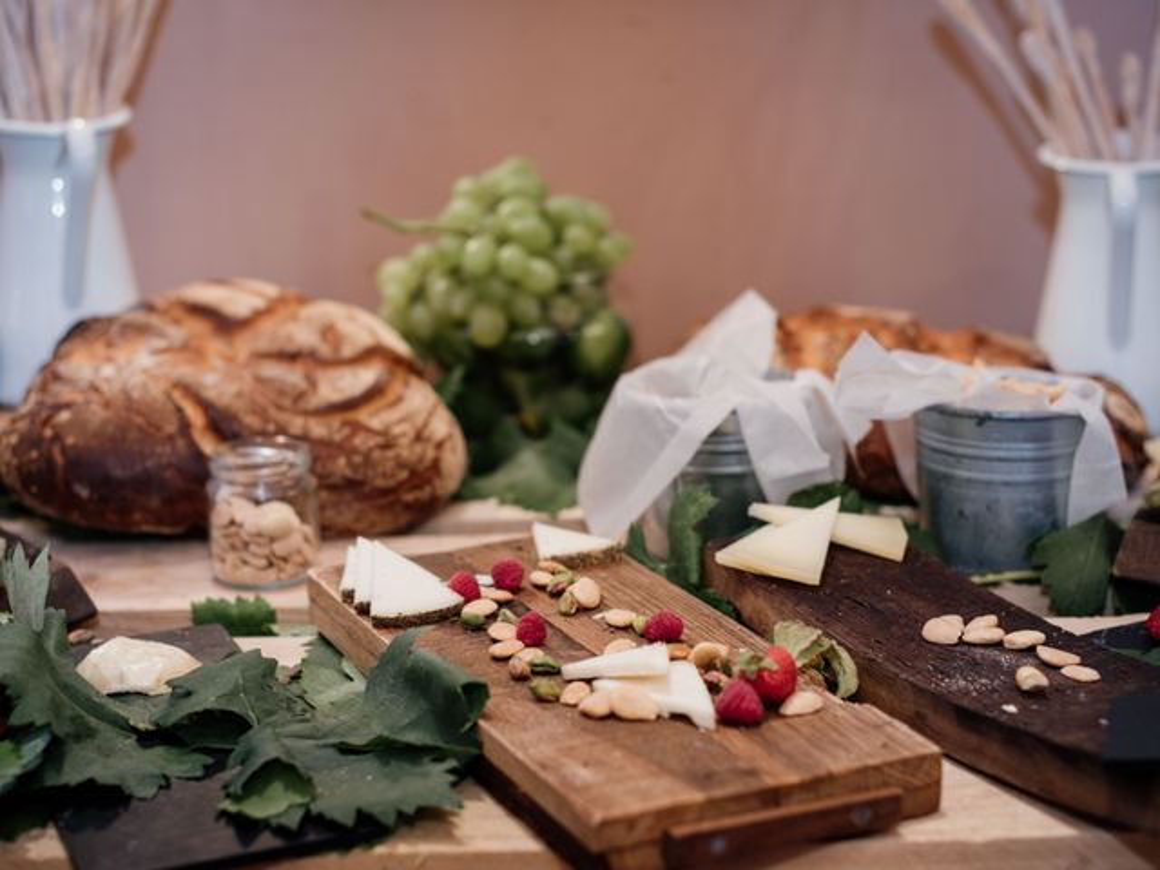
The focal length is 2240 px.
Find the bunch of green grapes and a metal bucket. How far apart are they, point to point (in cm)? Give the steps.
Bunch of green grapes: pixel (508, 274), depth ≈ 157.7 cm
Metal bucket: pixel (994, 481), depth ≈ 139.5 cm
Difference across the image ≈ 33.9 cm
Depth difference = 157.7 - 139.5 = 18.2 cm
Distance = √(difference across the image² + depth difference²) = √(33.9² + 18.2²) = 38.5 cm
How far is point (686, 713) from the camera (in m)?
1.144
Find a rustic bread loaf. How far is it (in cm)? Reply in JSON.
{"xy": [956, 345], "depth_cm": 158.3}
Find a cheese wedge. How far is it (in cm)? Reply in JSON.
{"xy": [847, 528], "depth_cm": 134.8}
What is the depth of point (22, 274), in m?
1.603
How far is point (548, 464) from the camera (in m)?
1.594
